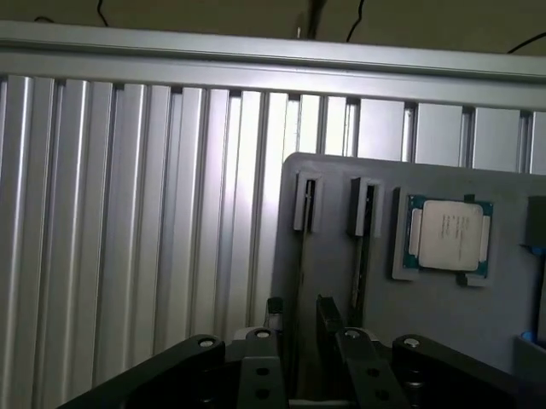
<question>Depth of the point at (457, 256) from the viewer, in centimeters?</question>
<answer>20.4</answer>
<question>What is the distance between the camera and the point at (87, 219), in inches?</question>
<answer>8.9</answer>
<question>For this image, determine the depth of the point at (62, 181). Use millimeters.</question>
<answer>226</answer>
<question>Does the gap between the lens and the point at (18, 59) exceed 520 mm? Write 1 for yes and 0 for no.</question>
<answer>0</answer>
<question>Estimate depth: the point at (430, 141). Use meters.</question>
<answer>0.225</answer>
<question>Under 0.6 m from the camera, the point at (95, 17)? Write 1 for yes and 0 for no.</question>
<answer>0</answer>
